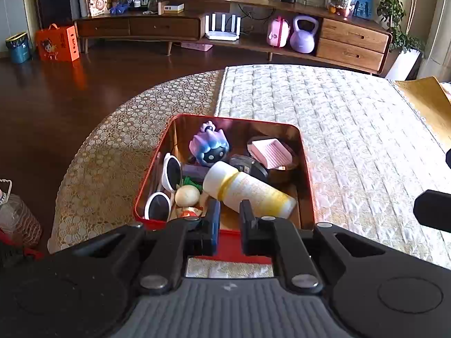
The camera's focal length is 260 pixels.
1. The red tin near (306, 176) to the yellow label near (250, 190), how far (cm)?
~7cm
2. Can I get the width of the purple figurine (cm)?
~5cm
3. Depth of the lilac kettlebell from the viewer (cm)?
~163cm
4. Using depth, how far is the long low sideboard near (180, 27) from the pink ribbed block near (269, 152) (cm)?
~170cm
